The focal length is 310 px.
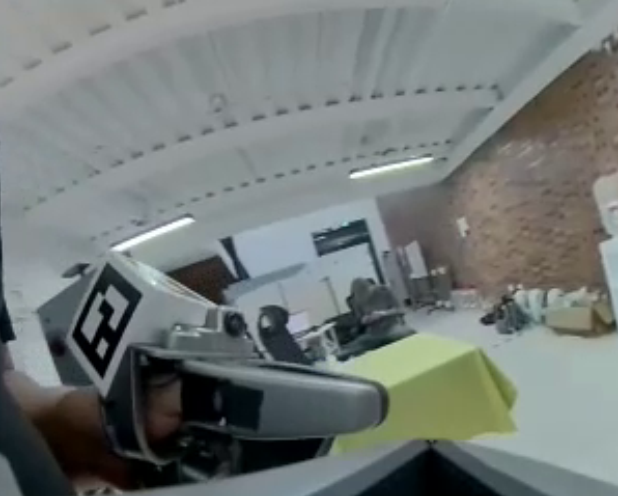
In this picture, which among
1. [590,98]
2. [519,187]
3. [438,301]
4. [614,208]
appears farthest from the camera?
[438,301]

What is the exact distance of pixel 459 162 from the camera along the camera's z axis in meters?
4.461

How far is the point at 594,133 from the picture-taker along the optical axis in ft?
6.193

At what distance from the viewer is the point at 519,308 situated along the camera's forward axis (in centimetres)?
304.5

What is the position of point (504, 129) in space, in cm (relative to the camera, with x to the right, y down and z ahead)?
(222.5, -152.4, 317.9)

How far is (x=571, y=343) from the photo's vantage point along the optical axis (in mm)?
1993

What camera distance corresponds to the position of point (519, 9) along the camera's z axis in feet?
5.587

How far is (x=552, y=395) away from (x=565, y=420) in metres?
0.338

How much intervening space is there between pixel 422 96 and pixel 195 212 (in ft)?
11.607

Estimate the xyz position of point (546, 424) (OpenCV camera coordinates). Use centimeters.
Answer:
(127.2, 101.8, 124.1)

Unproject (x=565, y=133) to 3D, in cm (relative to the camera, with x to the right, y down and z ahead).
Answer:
(229.5, -120.0, 223.3)

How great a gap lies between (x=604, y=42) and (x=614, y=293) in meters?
2.138

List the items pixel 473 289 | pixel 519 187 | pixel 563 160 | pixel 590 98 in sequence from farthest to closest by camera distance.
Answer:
1. pixel 473 289
2. pixel 519 187
3. pixel 563 160
4. pixel 590 98

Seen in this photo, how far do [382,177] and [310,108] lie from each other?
7.743 feet

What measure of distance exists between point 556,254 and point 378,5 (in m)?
2.964

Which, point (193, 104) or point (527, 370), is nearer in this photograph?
point (527, 370)

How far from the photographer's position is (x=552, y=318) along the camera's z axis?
236.8 centimetres

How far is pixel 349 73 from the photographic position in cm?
277.5

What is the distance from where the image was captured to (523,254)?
3326 millimetres

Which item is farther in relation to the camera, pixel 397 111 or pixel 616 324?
pixel 397 111

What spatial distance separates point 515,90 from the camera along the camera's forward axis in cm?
279.2

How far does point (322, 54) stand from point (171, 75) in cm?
117.7

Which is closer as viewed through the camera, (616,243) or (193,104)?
(616,243)
